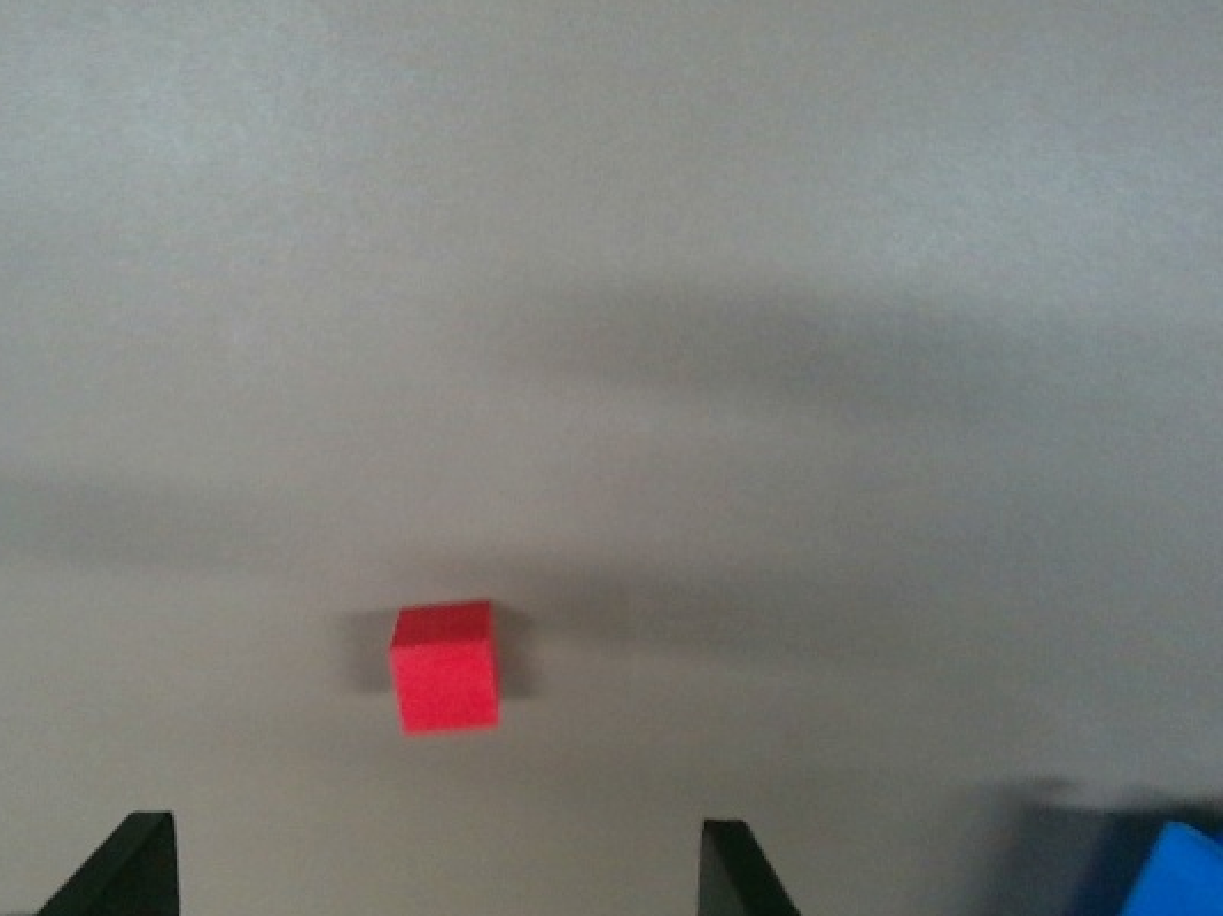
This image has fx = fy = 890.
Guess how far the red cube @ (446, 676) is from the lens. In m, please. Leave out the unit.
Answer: 0.30
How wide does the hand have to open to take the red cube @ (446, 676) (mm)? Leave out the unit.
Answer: 33
